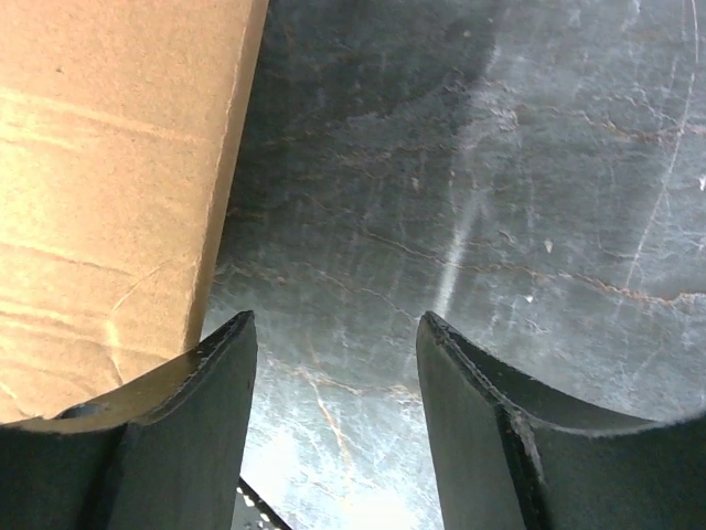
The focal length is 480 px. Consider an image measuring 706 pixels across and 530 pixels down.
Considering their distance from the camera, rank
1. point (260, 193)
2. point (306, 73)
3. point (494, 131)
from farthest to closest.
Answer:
point (260, 193) > point (306, 73) > point (494, 131)

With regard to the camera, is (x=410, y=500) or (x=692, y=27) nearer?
(x=692, y=27)

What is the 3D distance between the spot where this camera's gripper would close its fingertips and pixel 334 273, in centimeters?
12.8

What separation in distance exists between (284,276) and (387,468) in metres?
0.128

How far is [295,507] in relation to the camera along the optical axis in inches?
11.57

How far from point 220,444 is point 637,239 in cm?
17.0

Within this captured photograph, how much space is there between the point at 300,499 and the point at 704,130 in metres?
0.276

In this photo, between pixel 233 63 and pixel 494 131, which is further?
pixel 494 131

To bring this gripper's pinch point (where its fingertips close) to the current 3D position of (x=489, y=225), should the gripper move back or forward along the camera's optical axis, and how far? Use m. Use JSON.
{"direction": "forward", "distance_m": 0.073}

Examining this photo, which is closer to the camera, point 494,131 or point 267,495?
point 494,131

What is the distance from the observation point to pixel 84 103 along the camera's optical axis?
12.9 centimetres

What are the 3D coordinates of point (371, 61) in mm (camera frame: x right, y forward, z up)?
(10, 262, 112)

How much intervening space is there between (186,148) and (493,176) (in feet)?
0.468

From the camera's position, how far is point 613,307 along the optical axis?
191 mm

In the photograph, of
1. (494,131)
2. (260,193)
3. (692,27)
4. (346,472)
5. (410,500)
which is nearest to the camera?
(692,27)

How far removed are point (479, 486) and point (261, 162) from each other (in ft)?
0.877

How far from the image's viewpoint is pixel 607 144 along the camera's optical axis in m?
0.193

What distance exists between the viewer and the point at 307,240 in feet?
0.950

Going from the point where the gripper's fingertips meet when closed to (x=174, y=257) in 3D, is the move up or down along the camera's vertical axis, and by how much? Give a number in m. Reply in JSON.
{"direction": "up", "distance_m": 0.019}

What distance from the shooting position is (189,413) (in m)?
0.082

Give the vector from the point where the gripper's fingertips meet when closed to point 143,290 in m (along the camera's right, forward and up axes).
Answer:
(-0.055, -0.013, 0.010)

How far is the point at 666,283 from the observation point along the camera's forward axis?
18.1 centimetres

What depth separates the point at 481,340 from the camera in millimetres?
224

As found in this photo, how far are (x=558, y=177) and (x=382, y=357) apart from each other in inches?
4.89

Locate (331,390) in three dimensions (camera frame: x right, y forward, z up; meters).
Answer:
(-0.013, 0.277, -0.073)

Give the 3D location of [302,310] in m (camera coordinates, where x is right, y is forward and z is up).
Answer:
(-0.031, 0.291, -0.028)

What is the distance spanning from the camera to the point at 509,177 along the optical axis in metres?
0.217
